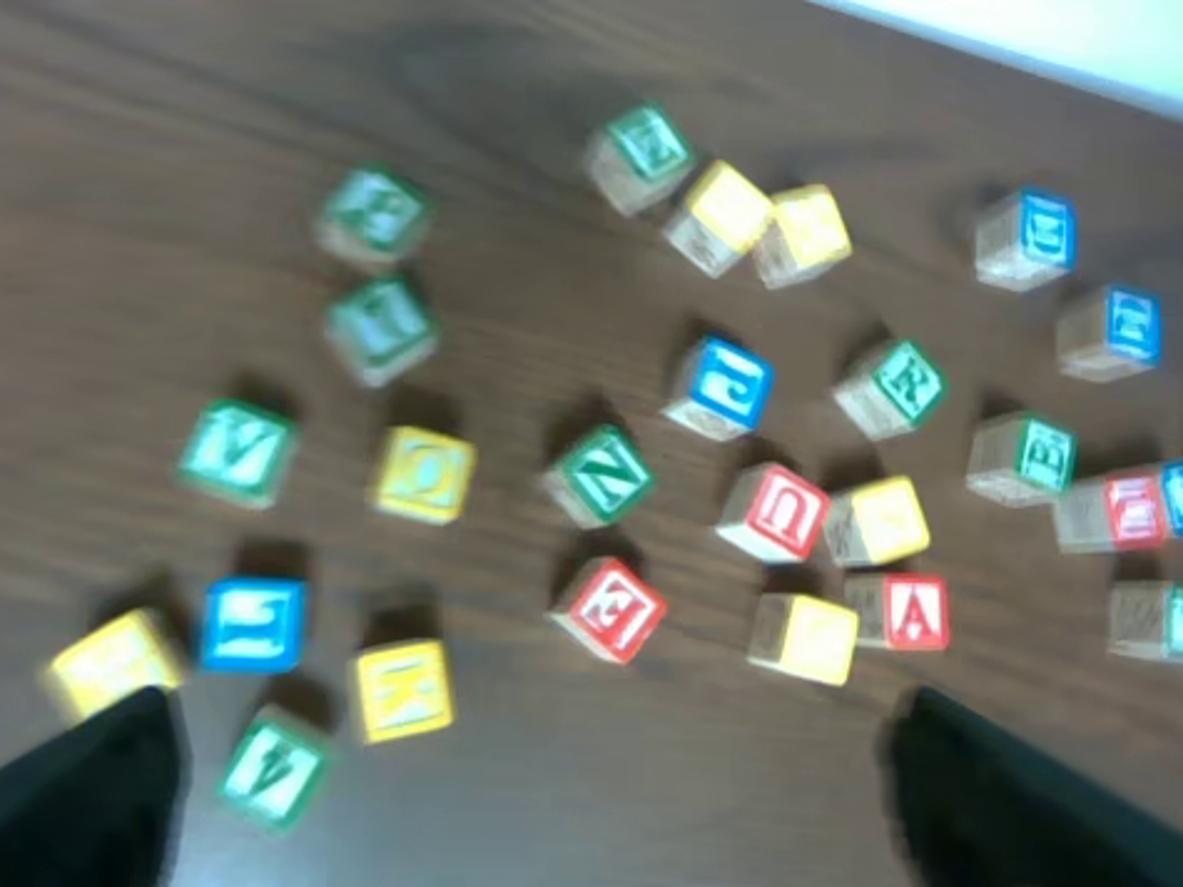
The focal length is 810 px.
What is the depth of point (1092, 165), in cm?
43.8
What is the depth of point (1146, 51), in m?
0.42
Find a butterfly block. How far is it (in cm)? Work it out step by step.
Pixel: (1029, 225)
Edge pixels: (1027, 190), (1027, 290)
Apparent size = 290 - 190 = 100 px
True size: about 4.9 cm
Depth = focal length * true size / apparent size = 810 * 4.9 / 100 = 39.7 cm
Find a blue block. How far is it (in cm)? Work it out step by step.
Pixel: (255, 606)
Edge pixels: (204, 621), (303, 629)
Apparent size = sqrt((303 - 204)^2 + (629 - 621)^2) = 99 px
True size: about 3.3 cm
Depth = focal length * true size / apparent size = 810 * 3.3 / 99 = 27.0 cm
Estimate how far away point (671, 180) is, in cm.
35.2
